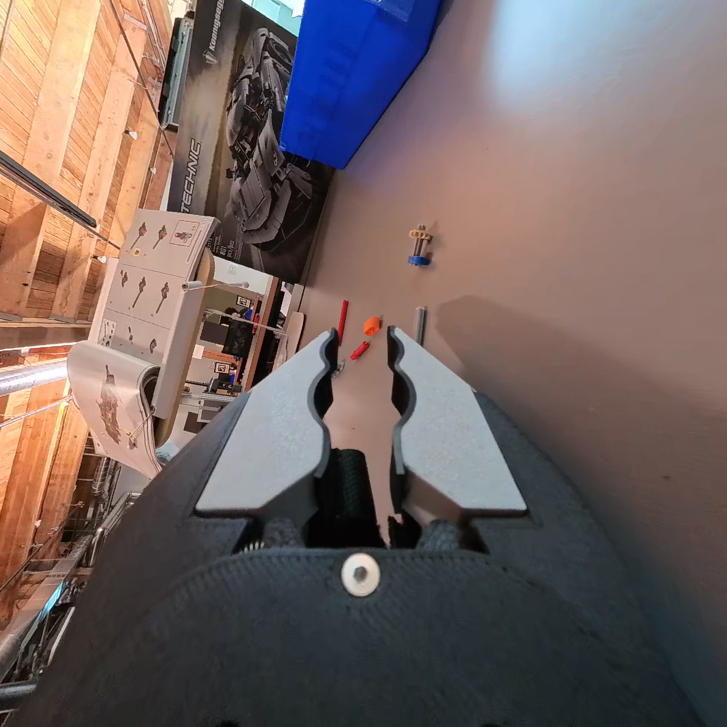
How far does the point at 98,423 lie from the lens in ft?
1.72

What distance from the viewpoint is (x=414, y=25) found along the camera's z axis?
0.808 ft

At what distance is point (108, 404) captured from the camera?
0.48m

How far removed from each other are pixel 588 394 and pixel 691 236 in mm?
42

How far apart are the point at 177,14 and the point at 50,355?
5.73 meters

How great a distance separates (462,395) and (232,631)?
7.5 cm

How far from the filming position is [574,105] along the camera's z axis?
0.11 m

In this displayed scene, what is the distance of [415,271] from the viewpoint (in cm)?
19.0

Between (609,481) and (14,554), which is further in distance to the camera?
(14,554)

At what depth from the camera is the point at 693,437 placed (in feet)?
0.20

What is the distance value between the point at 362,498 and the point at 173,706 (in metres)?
0.07

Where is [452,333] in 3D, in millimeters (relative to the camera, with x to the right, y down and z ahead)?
(41, -14, 141)

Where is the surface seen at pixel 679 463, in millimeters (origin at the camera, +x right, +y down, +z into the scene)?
(65, 21, 63)

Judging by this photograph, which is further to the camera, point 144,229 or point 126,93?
point 126,93

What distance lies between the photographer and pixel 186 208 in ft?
1.82

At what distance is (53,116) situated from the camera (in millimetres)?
3448

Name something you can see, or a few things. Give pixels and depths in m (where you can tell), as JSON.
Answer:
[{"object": "table", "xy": [570, 314], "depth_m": 0.092}, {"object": "blue bush", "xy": [419, 261], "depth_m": 0.173}, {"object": "short red pin", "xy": [360, 350], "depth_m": 0.229}, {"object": "long red axle", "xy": [343, 320]}, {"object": "instruction booklet", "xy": [157, 275], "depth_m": 0.489}, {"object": "grey axle", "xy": [420, 324], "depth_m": 0.165}]

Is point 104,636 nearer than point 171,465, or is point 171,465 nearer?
point 104,636
